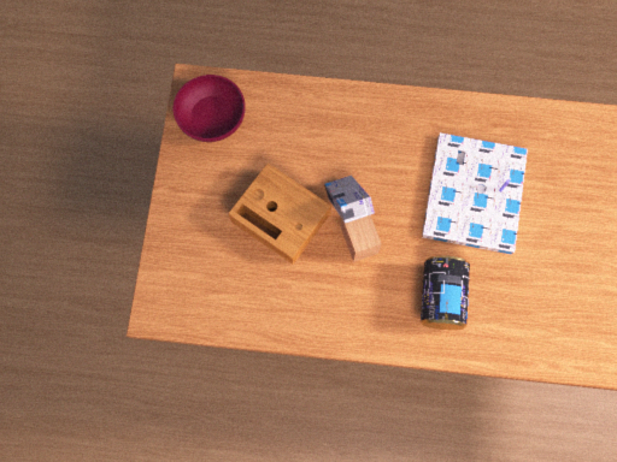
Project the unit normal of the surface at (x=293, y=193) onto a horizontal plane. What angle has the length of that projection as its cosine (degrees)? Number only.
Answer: 90
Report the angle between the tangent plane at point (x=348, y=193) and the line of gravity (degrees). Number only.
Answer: 40
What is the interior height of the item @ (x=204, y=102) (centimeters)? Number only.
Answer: 3
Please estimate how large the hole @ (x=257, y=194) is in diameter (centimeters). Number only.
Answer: 2
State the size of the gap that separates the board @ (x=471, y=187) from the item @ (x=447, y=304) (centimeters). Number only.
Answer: 4
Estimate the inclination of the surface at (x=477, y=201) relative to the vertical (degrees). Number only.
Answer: 90
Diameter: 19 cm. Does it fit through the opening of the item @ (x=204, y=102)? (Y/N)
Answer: N
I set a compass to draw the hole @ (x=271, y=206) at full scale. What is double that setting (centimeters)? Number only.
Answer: 2
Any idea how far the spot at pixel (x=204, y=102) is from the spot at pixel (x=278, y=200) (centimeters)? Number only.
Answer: 25
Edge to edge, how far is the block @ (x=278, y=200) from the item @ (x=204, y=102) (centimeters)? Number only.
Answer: 9
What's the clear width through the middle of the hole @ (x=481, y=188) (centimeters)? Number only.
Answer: 2
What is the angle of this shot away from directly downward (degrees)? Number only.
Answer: 16
